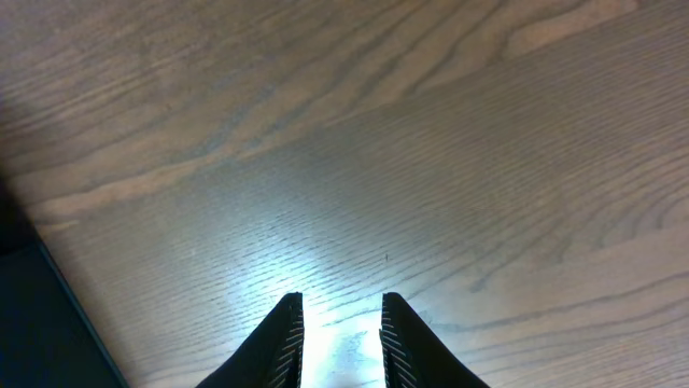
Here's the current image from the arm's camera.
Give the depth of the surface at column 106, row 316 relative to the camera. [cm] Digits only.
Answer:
30.8
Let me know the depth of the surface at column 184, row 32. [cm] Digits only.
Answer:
25.6
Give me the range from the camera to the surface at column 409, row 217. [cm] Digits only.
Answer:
29.1
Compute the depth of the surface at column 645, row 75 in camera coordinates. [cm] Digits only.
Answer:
26.7
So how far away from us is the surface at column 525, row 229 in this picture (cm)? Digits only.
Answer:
29.4
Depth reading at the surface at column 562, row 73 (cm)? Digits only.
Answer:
26.6
